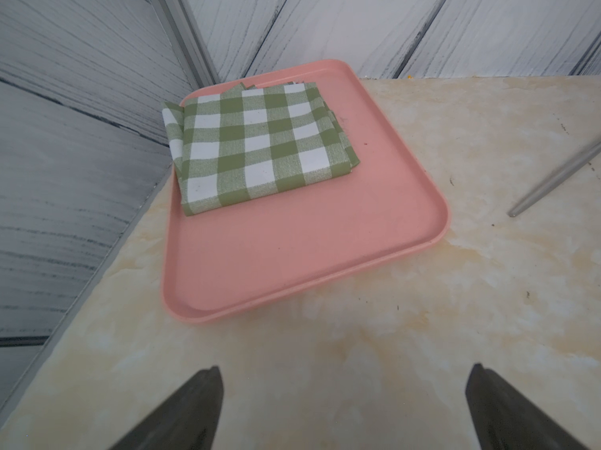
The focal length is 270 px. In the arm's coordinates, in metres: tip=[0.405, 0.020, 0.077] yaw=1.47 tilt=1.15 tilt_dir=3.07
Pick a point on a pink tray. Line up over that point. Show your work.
Pink tray: at (297, 254)
Where the gripper would land: (341, 402)
Offset right in the image ≈ -0.032 m
Offset up in the image ≈ 0.088 m
Image right, in the arm's axes = (cos(yaw), sin(yaw)) = (cos(1.47), sin(1.47)) = (0.101, 0.995)
Image up, in the arm's axes = (-sin(yaw), cos(yaw)) = (-0.995, 0.101)
Move = offset right × image right + offset up × image up = -0.032 × (0.101, 0.995) + 0.088 × (-0.995, 0.101) = (-0.091, -0.023) m
Target = tip + move = (0.405, 0.020) + (-0.091, -0.023) = (0.314, -0.003) m
Length of the move = √((-0.091)² + (-0.023)²) = 0.094 m
Lined up already (within 0.02 m)? 0.094 ≥ 0.02, so no
